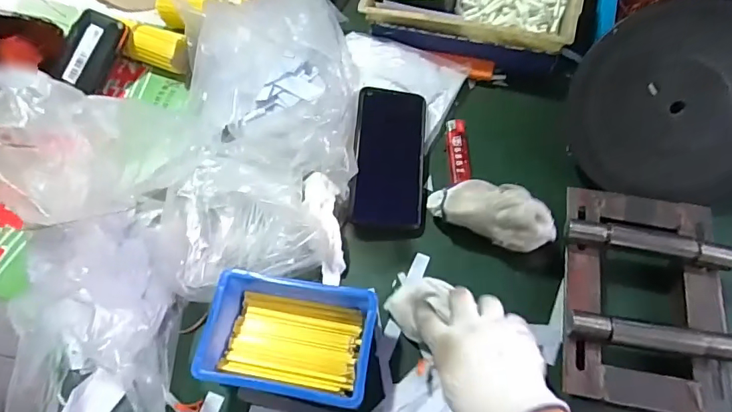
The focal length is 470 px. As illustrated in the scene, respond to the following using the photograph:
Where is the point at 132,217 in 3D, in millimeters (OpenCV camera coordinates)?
(-256, 12, 520)

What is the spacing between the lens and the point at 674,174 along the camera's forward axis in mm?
464

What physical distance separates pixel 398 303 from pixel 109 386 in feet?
0.933

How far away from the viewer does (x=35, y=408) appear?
40.7 centimetres

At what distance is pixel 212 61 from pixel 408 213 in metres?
0.298

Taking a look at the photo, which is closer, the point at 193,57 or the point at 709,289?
the point at 709,289

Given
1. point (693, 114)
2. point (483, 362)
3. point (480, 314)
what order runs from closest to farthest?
point (483, 362) → point (480, 314) → point (693, 114)

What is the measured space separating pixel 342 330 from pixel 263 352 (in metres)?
0.074

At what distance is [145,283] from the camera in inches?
18.41

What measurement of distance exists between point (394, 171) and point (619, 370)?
0.915 ft

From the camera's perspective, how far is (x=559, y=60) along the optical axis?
551 millimetres

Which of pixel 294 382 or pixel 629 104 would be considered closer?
pixel 294 382

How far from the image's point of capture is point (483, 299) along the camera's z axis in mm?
414

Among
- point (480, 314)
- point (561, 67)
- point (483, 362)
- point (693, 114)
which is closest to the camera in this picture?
point (483, 362)

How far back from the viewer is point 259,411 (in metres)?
0.432

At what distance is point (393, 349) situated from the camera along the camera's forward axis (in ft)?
1.465

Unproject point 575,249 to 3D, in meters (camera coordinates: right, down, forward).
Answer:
(0.200, 0.042, 0.453)

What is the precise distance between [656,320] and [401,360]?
23.6cm

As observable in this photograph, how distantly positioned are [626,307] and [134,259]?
486 millimetres

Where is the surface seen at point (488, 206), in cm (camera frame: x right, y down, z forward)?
(11.6, 0.0, 44.7)

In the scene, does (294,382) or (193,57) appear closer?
(294,382)

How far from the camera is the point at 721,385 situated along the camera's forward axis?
1.290ft

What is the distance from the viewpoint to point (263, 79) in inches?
22.10
